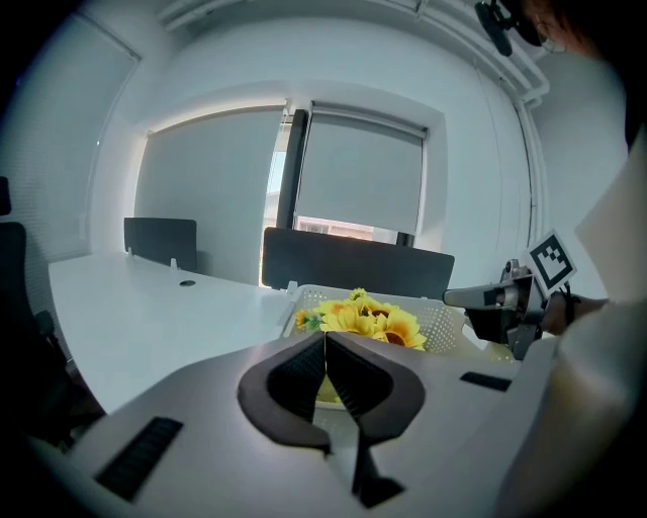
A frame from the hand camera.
Question: What is the true 3D distance from the surface at column 228, row 148 to the surface at column 373, row 350?
Answer: About 1043 mm

Question: Find any sunflowers. Give the pixel, then the depth in mm.
Answer: column 370, row 319, 170 mm

